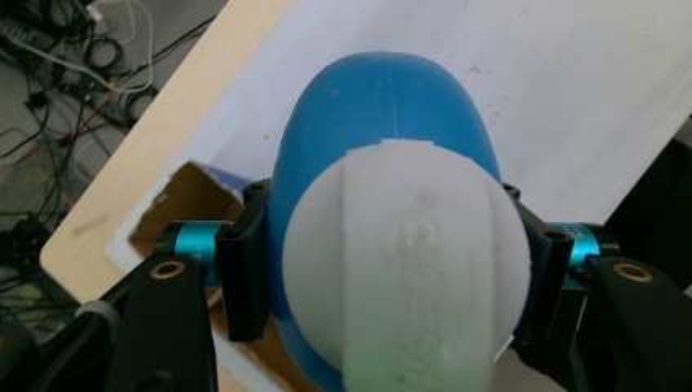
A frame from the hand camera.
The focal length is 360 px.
Prompt: How far is the white cap @ (x=407, y=262) from where the picture was taken? No need to be exact. Spell it out.
Response: Fifty-four millimetres

Prompt: How long would a straight line from the white cap @ (x=407, y=262) to point (x=270, y=69) be? No need to be exact. Spell it out.
Response: Four hundred ninety-four millimetres

Prompt: Point (x=157, y=280): less than 130 millimetres from camera?
Response: Yes

Prompt: Could you work out the distance between point (x=157, y=280) and point (x=49, y=307)? No need to be exact. Spell it out.
Response: One thousand five hundred twenty-nine millimetres

